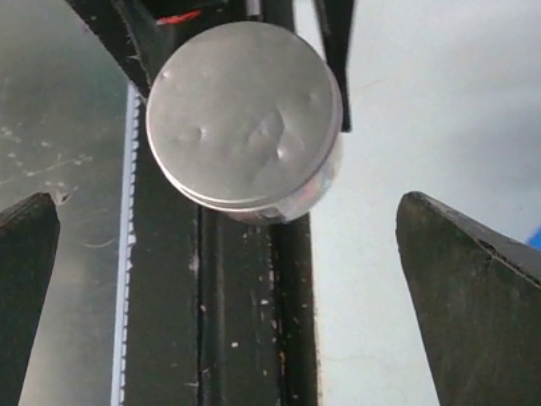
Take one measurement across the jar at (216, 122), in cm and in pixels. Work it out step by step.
Physical size ≈ 8.3 cm
Edges: (146, 122), (341, 122)
Apparent size = 341 − 146 = 195 px
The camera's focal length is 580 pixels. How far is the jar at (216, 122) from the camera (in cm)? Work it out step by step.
Depth = focal length × physical size ÷ apparent size = 580 × 8.3 ÷ 195 = 24.7 cm
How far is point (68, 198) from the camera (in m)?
0.52
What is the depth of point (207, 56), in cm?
25.5
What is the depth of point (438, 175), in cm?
45.7
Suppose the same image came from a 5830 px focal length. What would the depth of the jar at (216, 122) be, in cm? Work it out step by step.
Depth = focal length × physical size ÷ apparent size = 5830 × 8.3 ÷ 195 = 248.1 cm
